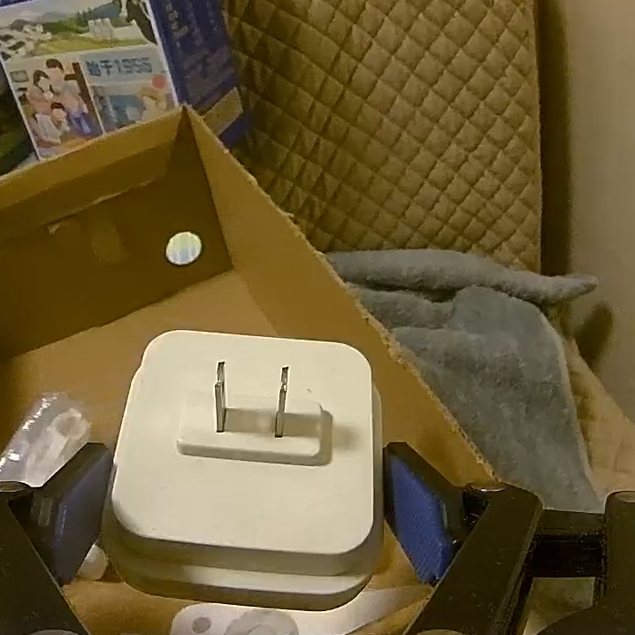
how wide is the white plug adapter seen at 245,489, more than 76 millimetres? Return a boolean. False
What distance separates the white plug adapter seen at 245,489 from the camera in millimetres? About 118 millimetres.
